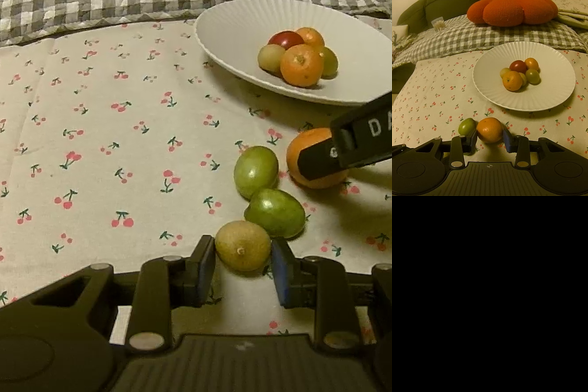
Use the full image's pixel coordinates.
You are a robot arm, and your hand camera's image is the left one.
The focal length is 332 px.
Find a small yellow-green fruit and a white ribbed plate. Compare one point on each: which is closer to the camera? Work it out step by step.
Small yellow-green fruit: pixel (242, 252), depth ~ 14.3 cm
White ribbed plate: pixel (230, 36), depth ~ 30.5 cm
Depths: 14.3 < 30.5
Closer to the camera: small yellow-green fruit
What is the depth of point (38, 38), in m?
0.324
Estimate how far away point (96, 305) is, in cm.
7.3
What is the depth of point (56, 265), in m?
0.158
